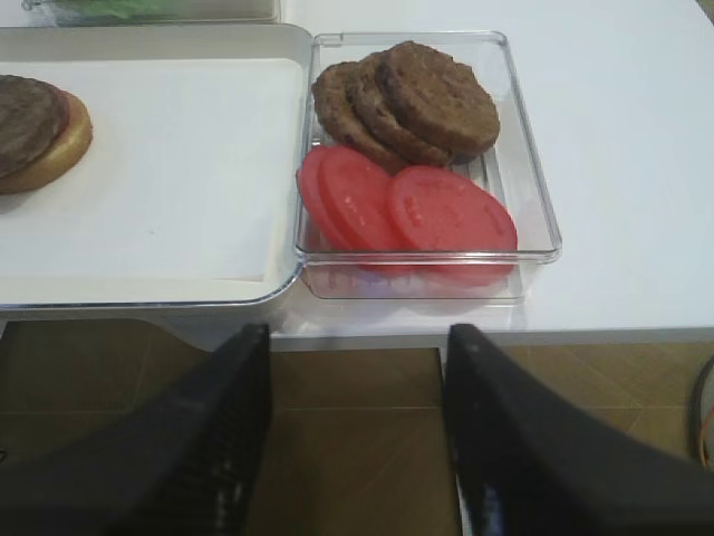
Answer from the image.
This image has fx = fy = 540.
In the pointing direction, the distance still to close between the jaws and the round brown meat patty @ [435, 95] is 249 mm.
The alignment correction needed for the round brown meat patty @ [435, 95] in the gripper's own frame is 49 mm to the right and 33 mm up.
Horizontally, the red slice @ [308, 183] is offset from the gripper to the left.
